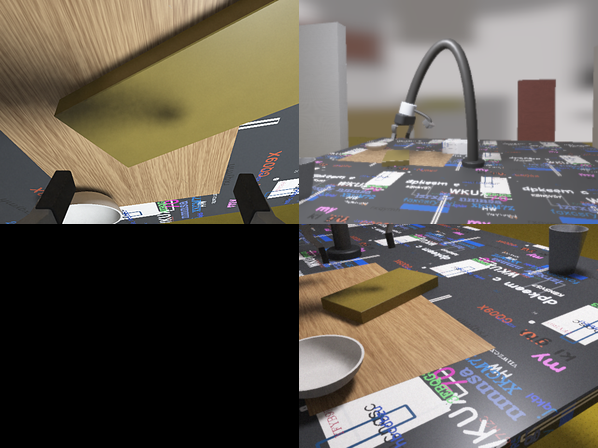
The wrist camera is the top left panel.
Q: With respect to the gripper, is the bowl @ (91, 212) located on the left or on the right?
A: left
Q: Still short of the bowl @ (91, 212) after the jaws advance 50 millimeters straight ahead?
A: yes
